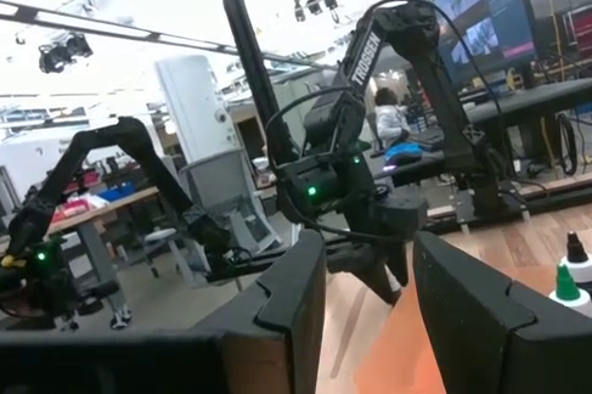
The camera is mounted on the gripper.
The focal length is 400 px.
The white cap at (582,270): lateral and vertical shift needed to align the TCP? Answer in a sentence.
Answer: Aligning the claw with the white cap at (582,270) in the gripper frame takes 19.5cm to the right and 12.9cm down.
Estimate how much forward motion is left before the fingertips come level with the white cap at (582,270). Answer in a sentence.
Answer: Counting only the direction the gripper points, the white cap at (582,270) is ahead of the jaw tips by 17.9cm.
